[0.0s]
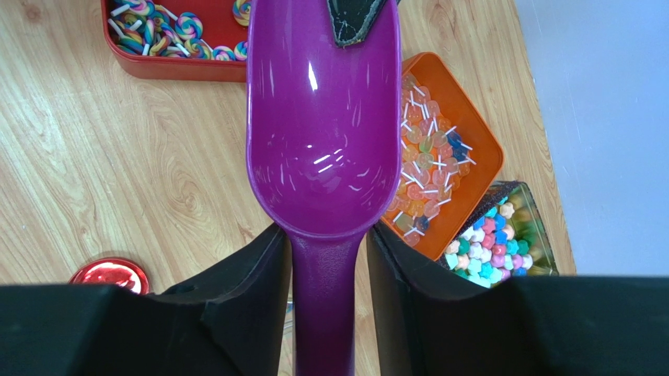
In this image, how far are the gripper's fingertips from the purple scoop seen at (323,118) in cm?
~4.7 centimetres.

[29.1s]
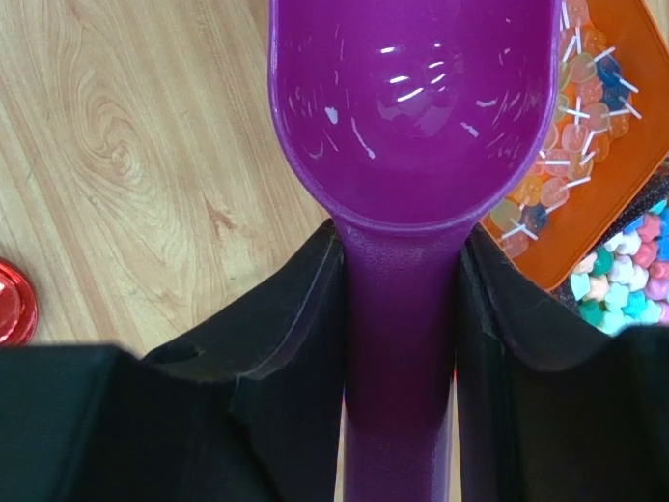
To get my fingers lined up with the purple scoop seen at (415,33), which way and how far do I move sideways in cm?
0.4 centimetres right.

